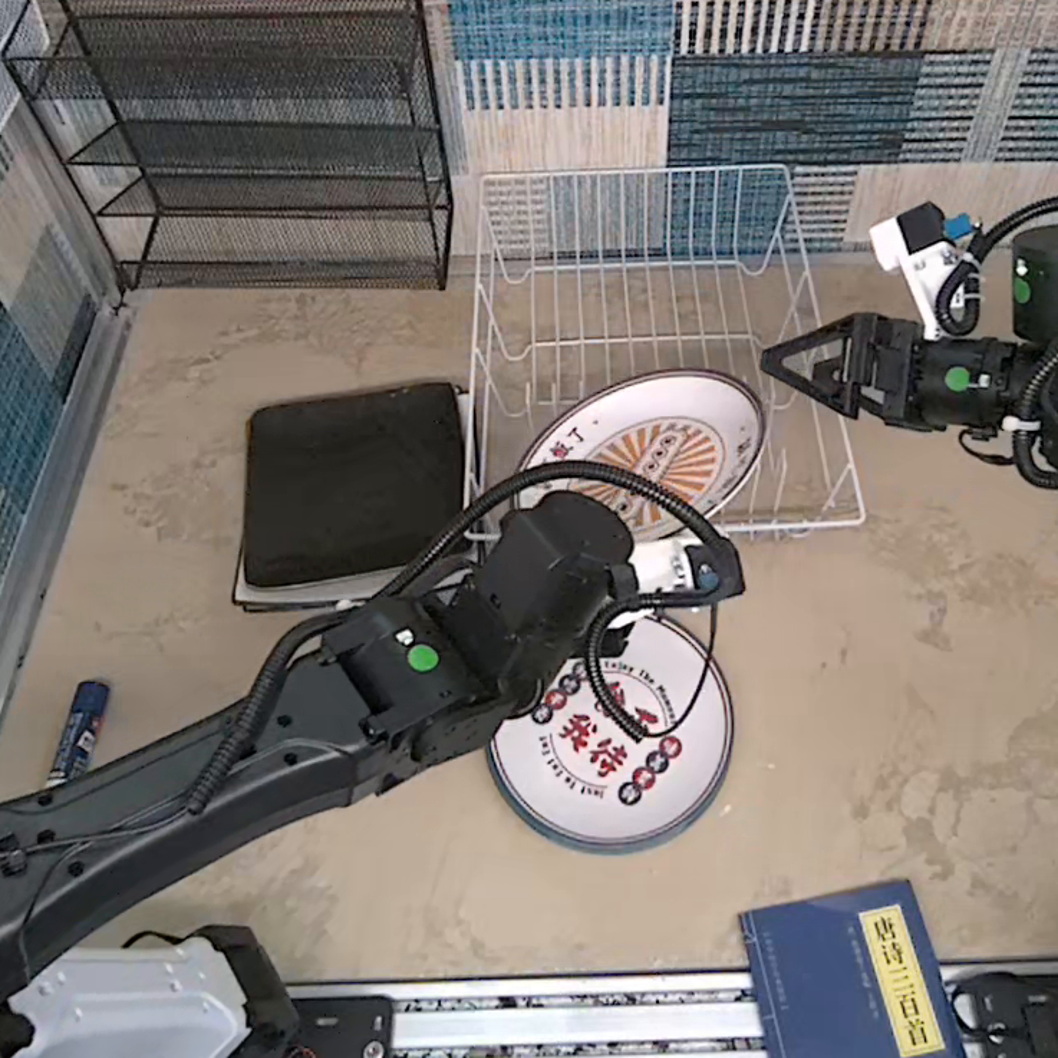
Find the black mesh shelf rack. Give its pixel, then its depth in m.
(228, 127), 1.114 m
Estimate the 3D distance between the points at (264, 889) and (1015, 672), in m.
0.630
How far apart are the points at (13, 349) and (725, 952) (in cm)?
84.7
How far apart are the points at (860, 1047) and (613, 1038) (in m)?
0.170
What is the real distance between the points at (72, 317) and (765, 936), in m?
0.940
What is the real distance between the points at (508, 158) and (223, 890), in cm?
72.9
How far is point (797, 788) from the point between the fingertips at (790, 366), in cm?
34.6
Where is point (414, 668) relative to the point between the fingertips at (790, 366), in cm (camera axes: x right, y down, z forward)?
-22.8, 15.0, -23.1
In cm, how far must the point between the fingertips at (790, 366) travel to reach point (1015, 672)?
37.3
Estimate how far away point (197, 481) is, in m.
1.067
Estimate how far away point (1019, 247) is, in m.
0.633
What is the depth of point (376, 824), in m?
0.851
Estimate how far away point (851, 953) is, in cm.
77.8
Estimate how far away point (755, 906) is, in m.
0.814
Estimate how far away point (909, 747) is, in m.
0.883
